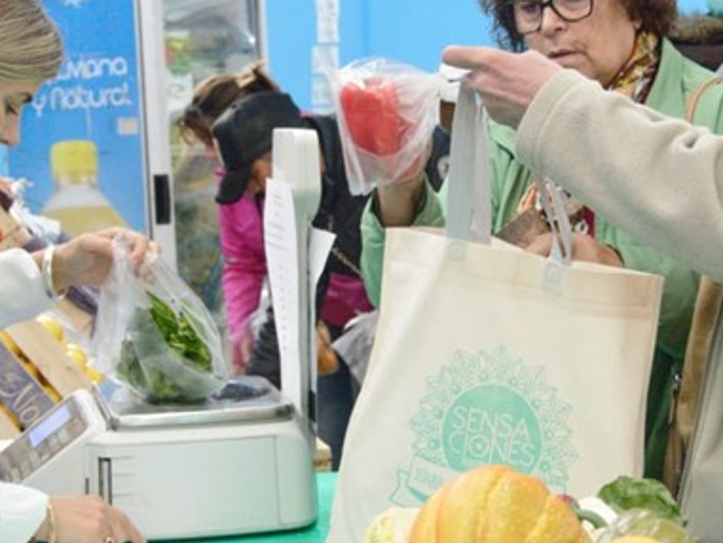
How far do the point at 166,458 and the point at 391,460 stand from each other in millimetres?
544

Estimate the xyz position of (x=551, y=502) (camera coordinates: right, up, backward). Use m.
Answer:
(0.14, -0.18, -1.21)

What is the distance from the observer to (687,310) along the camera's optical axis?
1.93m

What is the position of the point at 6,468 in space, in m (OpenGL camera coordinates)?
(-0.53, -0.29, -2.35)

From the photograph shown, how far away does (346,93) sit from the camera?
191 cm

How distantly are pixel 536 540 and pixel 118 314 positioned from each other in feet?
4.39

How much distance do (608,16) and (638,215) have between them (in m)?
0.78

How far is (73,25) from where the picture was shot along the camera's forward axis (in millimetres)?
5898

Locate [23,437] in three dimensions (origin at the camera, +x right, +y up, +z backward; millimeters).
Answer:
(-504, -247, -2371)

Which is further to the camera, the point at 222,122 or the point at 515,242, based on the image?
the point at 222,122

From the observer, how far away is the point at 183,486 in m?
2.24

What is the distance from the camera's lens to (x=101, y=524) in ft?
6.89

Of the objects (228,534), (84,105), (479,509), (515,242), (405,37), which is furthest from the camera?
(405,37)

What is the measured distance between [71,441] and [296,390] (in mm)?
335

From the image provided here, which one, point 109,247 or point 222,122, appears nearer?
point 109,247

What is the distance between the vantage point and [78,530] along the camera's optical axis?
6.79 ft

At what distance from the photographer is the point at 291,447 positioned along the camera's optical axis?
7.48 feet

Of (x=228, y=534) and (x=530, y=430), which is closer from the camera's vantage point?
(x=530, y=430)

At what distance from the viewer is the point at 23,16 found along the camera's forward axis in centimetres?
197

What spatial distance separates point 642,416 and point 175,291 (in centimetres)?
97

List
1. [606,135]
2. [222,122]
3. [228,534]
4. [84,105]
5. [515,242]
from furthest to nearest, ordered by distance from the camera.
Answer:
[84,105] → [222,122] → [228,534] → [515,242] → [606,135]

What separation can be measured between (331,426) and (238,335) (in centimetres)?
39

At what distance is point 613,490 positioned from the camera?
4.42ft
